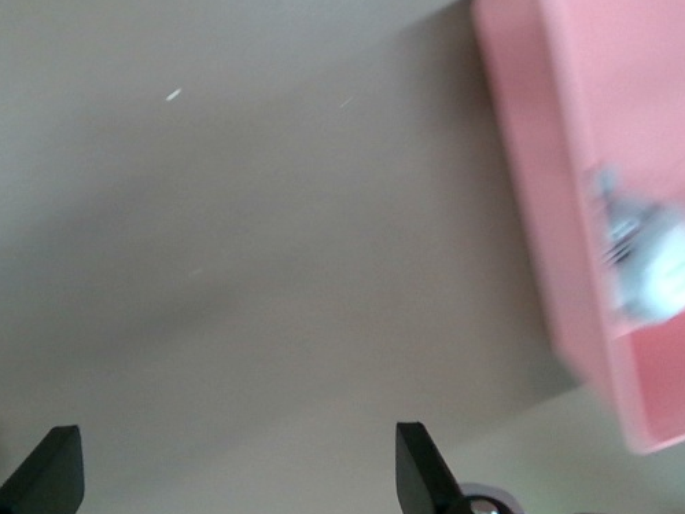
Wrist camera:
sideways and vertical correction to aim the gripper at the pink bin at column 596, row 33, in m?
Right by 0.228 meters, then up by 0.174 meters
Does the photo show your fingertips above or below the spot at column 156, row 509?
Above
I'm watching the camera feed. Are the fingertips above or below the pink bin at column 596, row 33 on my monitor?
Below
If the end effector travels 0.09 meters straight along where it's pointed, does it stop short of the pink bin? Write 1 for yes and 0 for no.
1
